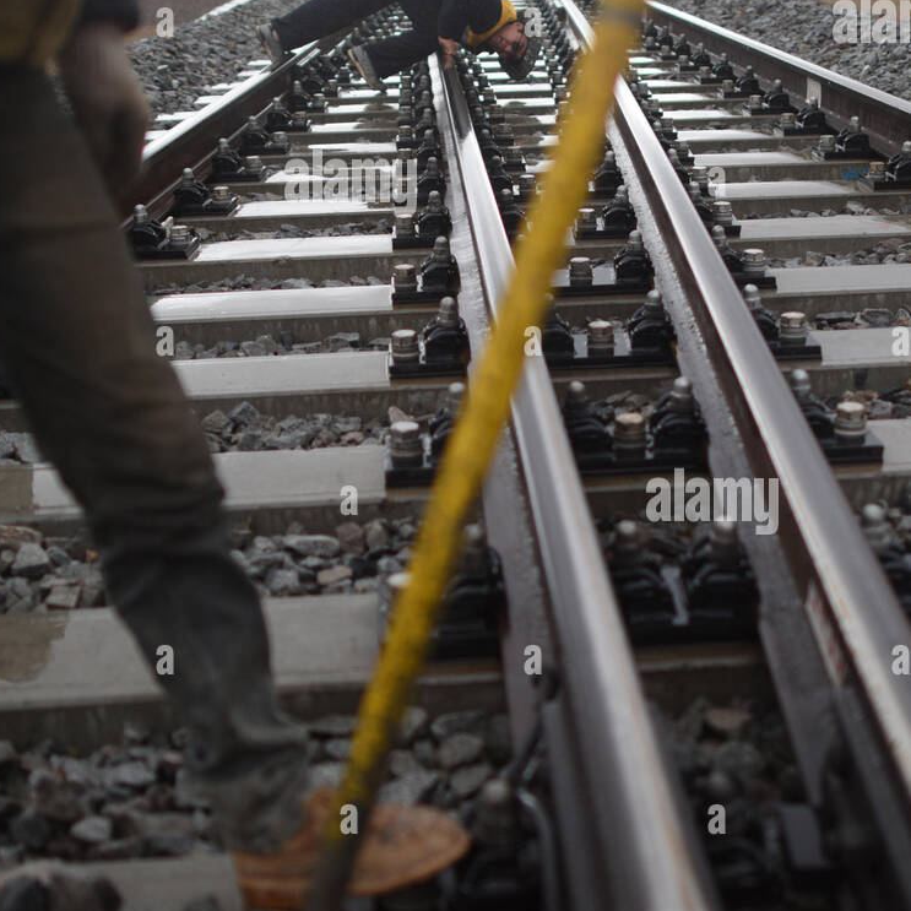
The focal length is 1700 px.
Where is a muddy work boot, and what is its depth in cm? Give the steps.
Pixel: (375, 863)
Edges: (239, 877), (467, 834)
Size in pixels = sqrt((467 - 239)^2 + (877 - 834)^2) = 232 px
Actual size: about 25.0 cm
Distance from the camera = focal length * actual size / size in pixels = 1700 * 25.0 / 232 = 183.2 cm
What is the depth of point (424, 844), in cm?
186.7
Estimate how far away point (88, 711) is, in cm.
223.5
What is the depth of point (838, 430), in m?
2.68
